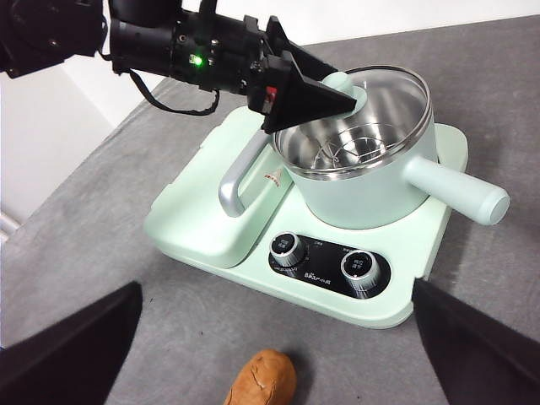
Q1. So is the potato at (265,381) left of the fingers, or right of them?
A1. Left

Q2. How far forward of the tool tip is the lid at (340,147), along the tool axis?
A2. Roughly 12 in

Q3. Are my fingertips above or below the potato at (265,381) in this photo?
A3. Above

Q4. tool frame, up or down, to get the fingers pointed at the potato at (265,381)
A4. Down

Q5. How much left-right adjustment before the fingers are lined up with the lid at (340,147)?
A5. 3 in to the right

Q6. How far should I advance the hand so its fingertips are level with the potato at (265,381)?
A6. Roughly 6 in

